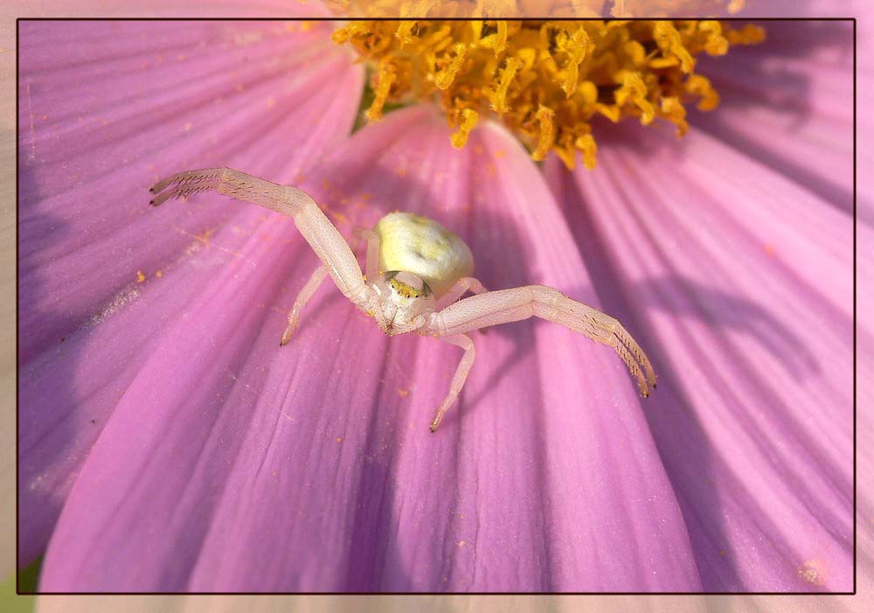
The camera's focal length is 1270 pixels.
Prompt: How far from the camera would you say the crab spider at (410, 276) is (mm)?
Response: About 43 millimeters.

